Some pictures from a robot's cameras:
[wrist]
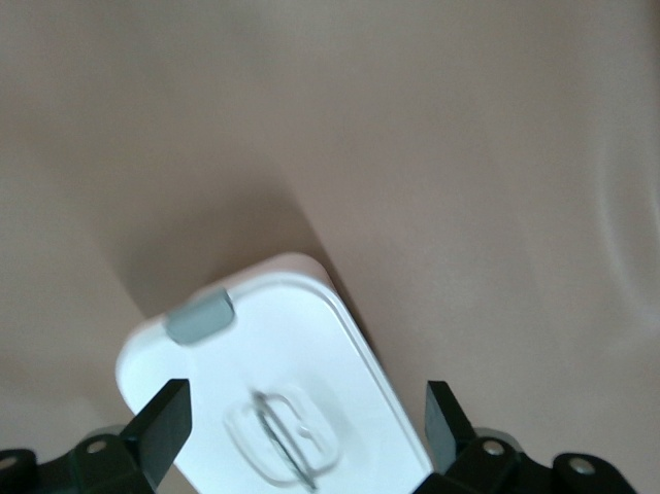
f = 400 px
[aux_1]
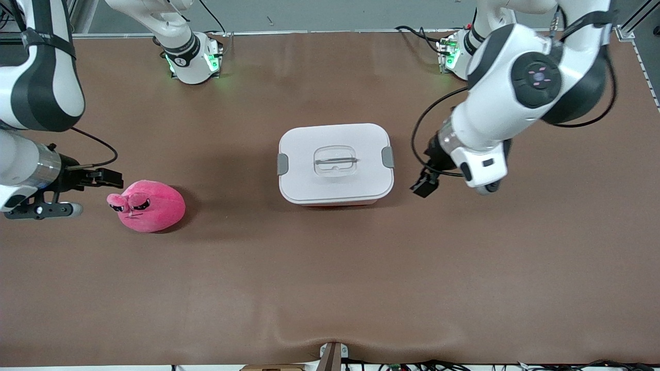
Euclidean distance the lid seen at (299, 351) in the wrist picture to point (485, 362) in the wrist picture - 312 mm.
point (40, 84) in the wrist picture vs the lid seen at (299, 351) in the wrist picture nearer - The lid seen at (299, 351) in the wrist picture.
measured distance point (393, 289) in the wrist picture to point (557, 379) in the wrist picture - 282 mm.
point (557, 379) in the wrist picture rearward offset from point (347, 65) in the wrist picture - 134 mm.
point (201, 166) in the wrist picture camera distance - 468 mm.
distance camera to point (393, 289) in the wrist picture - 520 mm.
